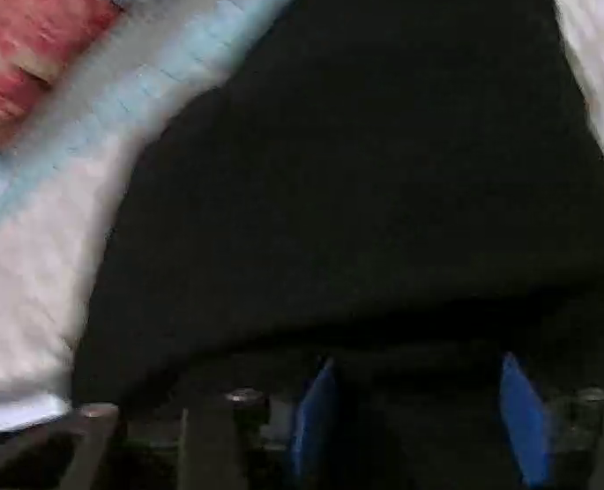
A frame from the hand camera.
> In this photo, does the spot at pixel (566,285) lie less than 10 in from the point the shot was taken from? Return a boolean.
true
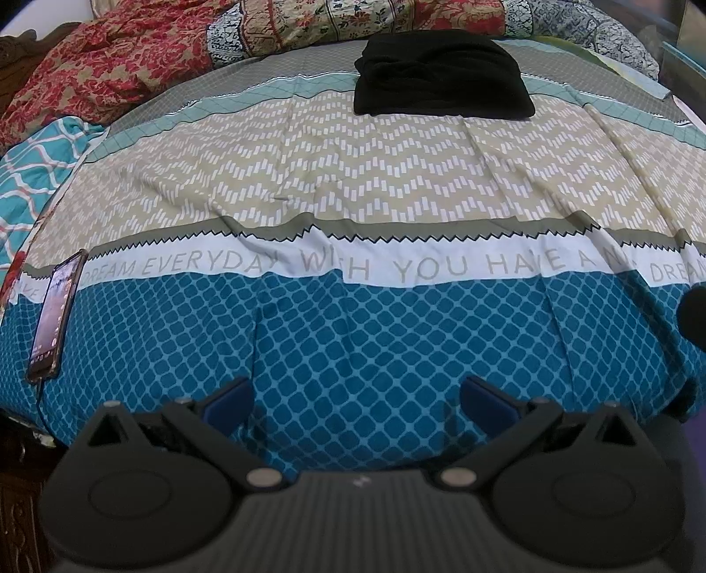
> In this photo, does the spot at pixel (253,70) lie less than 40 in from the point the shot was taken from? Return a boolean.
true
